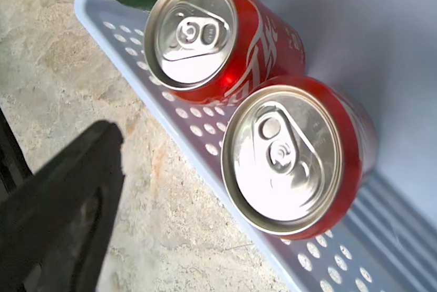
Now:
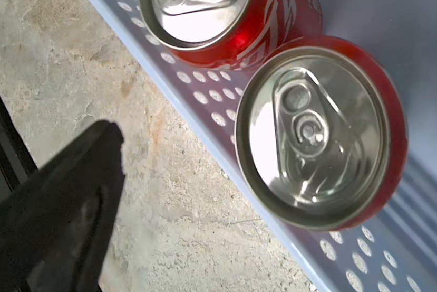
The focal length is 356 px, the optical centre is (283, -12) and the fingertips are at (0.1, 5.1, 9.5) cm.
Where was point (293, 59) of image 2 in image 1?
[268, 95]
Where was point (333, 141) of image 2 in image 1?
[299, 162]
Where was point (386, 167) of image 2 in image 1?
[342, 185]
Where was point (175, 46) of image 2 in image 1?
[174, 87]
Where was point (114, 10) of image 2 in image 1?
[121, 55]
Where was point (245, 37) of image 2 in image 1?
[231, 78]
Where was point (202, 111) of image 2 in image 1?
[198, 142]
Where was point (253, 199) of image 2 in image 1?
[238, 217]
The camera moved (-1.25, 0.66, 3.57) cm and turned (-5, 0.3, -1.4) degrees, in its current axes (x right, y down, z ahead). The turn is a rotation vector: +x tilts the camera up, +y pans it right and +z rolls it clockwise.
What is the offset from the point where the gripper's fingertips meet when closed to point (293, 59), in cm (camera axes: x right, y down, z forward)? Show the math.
Same point in image 1: (268, 95)
Lens distortion: small
Without the rotation = (268, 95) rotated by (5, -0.3, 1.4) degrees = (264, 62)
Parallax in x = 264 − 293 = -29 px
Pixels from centre = 264 − 283 = -19 px
Depth = (focal length × move right − pixels from centre × move ahead) ÷ parallax = (356 × (-1.25) − (-19) × 3.57) ÷ (-29) = (-445 − (-67.83)) ÷ (-29) = -377.17 ÷ (-29) = 13.0 cm
Right of the camera ≈ 0.4 cm
Down from the camera ≈ 2.4 cm
From the fingertips = (right, down, depth) − fingertips = (0.4, 2.4, 13.0) − (0.1, 5.1, 9.5) = (0.3, -2.7, 3.5) cm
Would the fingertips close on that exact spot? no
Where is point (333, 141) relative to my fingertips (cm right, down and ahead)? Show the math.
Same point in image 1: (299, 162)
Lens distortion: small
Without the rotation = (299, 162) rotated by (5, -0.3, 1.4) degrees = (293, 125)
Parallax in x = 293 − 333 = -40 px
Pixels from centre = 293 − 283 = 10 px
Depth = (focal length × move right − pixels from centre × move ahead) ÷ parallax = (356 × (-1.25) − 10 × 3.57) ÷ (-40) = (-445 − 35.7) ÷ (-40) = -480.7 ÷ (-40) = 12.0 cm
Right of the camera ≈ 1.7 cm
Down from the camera ≈ 4.8 cm
From the fingertips = (right, down, depth) − fingertips = (1.7, 4.8, 12.0) − (0.1, 5.1, 9.5) = (1.6, -0.3, 2.5) cm
Would the fingertips close on that exact spot? no
